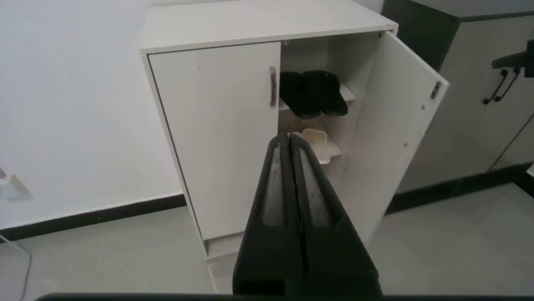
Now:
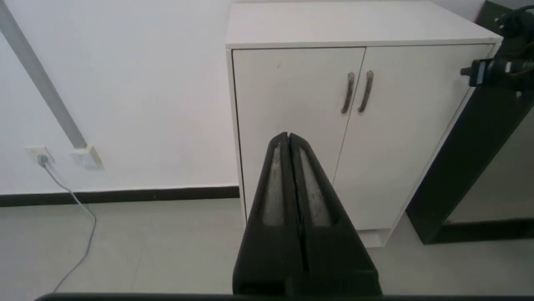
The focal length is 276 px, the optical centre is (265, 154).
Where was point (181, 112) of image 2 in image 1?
[112, 125]
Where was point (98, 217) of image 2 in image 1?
[34, 253]
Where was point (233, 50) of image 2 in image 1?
[148, 55]
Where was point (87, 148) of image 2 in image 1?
[6, 178]
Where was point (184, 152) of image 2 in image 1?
[124, 167]
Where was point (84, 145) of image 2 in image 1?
[3, 175]
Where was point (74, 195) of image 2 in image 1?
[0, 233]
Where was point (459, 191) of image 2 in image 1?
hidden
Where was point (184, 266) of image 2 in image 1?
[140, 285]
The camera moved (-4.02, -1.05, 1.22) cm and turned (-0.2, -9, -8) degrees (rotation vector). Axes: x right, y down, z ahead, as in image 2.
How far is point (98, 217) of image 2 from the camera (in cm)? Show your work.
Match in image 1: (34, 253)
Lens distortion: small
Corrected for the turn = (34, 253) rotated by (0.2, 9, 8) degrees = (90, 215)
Shift in x = 90 - 98 = -8 px, too small to triangulate
Estimated depth: about 107.3 cm
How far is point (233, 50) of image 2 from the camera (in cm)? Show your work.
Match in image 1: (148, 55)
Lens distortion: small
Corrected for the turn = (148, 55) rotated by (0.2, 9, 8) degrees = (210, 47)
Shift in x = 210 - 233 = -23 px
Pixels from centre = 210 - 265 = -55 px
Depth = (focal length * move right - pixels from centre * move ahead) / shift = (276 * (-4.02) - (-55) * 1.22) / (-23) = (-1109.52 - (-67.1)) / (-23) = -1042.42 / (-23) = 45.3 cm
